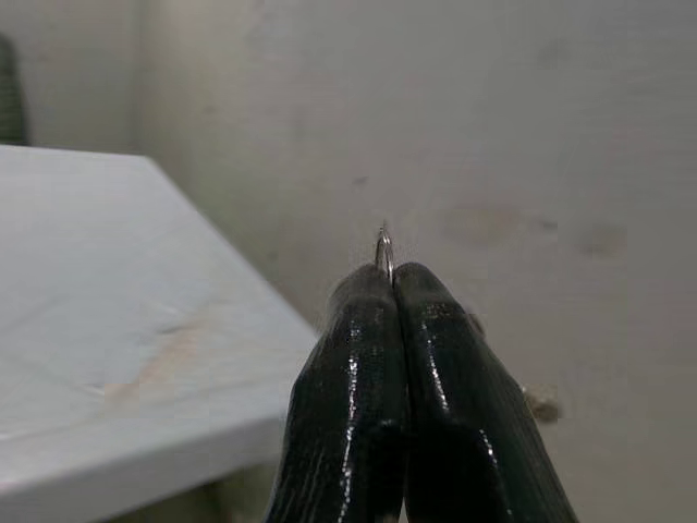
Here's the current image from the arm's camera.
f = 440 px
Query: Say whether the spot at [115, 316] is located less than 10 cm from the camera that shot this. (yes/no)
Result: no
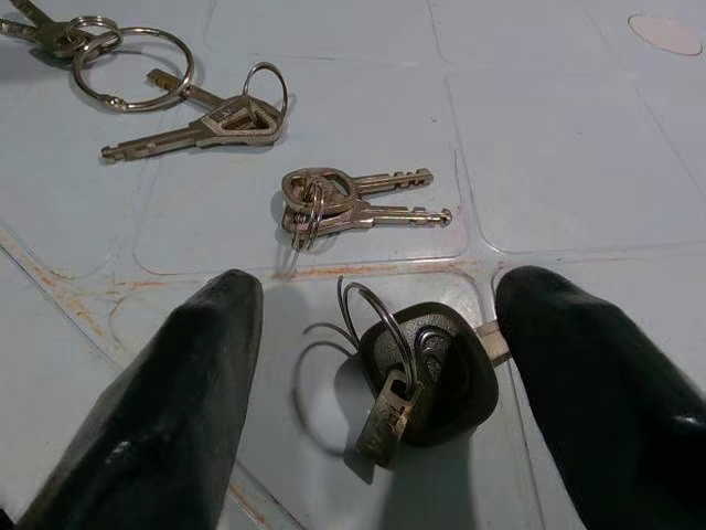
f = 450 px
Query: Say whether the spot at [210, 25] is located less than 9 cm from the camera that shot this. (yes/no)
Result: no
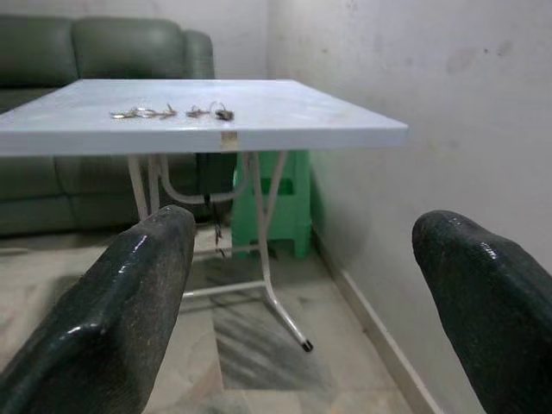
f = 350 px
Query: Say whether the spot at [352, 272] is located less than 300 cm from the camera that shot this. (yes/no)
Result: yes
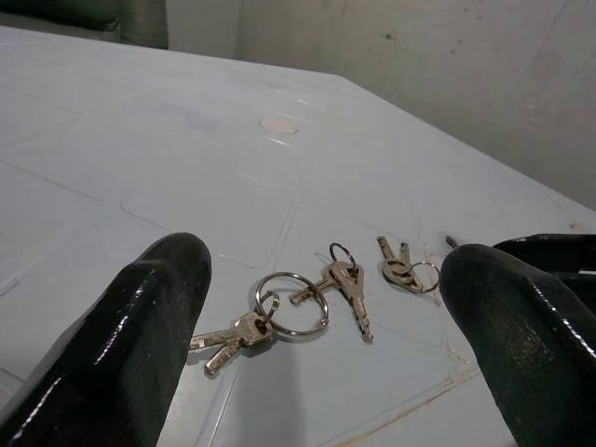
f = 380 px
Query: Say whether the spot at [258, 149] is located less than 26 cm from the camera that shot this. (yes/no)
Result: no
